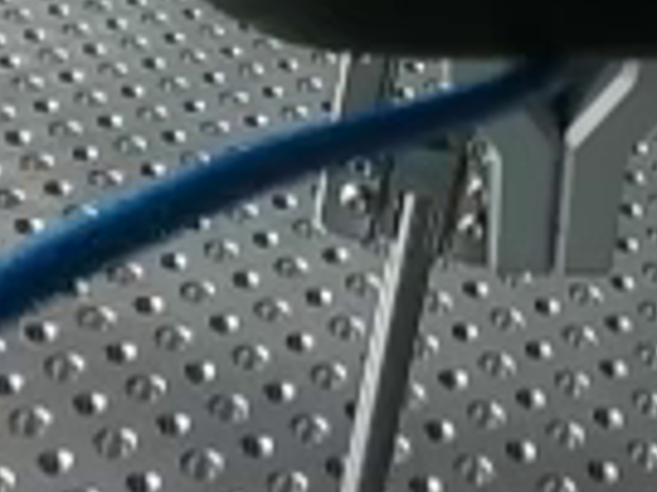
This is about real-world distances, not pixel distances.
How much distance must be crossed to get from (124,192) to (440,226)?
0.655ft

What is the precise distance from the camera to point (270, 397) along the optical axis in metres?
0.365

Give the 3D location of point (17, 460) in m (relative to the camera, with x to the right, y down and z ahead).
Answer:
(-0.067, 0.046, 0.332)

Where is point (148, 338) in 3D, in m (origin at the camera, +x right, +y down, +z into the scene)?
(-0.044, 0.023, 0.372)

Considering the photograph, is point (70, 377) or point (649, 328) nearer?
point (70, 377)

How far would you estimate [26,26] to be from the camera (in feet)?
1.620

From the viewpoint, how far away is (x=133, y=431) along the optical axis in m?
0.345

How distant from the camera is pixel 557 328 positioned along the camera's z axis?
39.5 centimetres

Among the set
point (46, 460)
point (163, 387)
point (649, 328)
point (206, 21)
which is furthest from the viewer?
point (206, 21)

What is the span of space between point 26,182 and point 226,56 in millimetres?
105

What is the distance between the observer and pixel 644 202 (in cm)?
45.4

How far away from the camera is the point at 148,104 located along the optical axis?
0.464m

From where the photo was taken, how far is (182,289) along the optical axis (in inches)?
15.39

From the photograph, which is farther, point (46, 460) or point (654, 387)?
point (654, 387)

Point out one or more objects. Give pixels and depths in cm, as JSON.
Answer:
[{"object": "thin metal post", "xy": [372, 435], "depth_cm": 26.4}]

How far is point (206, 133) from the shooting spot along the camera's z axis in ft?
1.507

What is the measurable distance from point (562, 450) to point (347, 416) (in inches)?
2.06

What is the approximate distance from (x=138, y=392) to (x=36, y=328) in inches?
1.27
